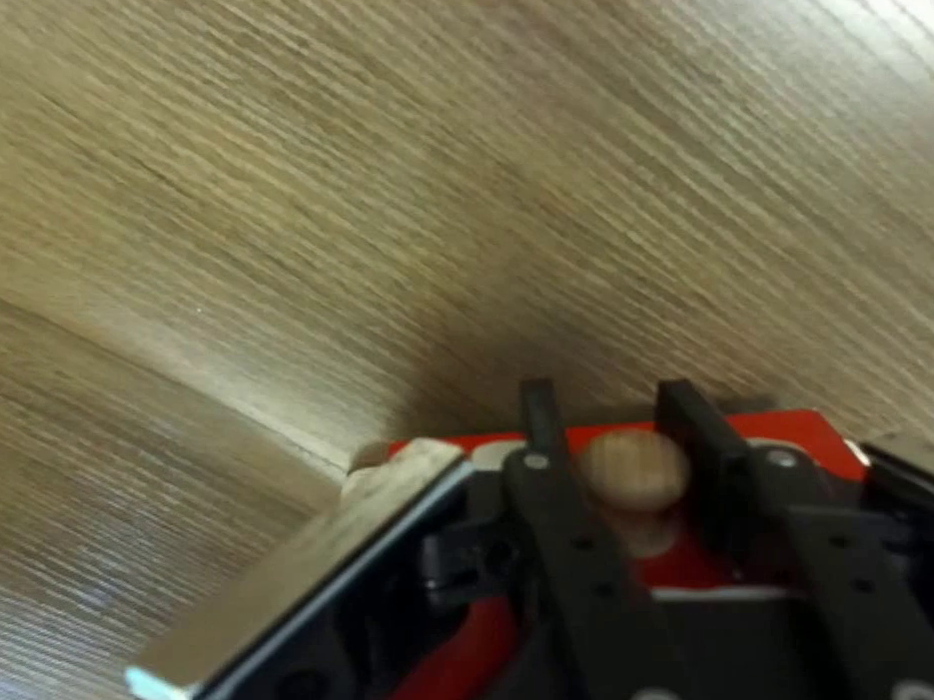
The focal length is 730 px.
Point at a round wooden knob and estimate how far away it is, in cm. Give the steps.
Location: (632, 465)
Endpoints: (612, 432), (674, 539)
Size in pixels = sqrt((674 - 612)^2 + (539 - 432)^2) = 124 px
Real size: about 2.6 cm
Distance = focal length * real size / size in pixels = 730 * 2.6 / 124 = 15.3 cm
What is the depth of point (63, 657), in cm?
24.3
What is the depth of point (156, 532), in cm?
22.3
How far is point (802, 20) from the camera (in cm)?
16.6
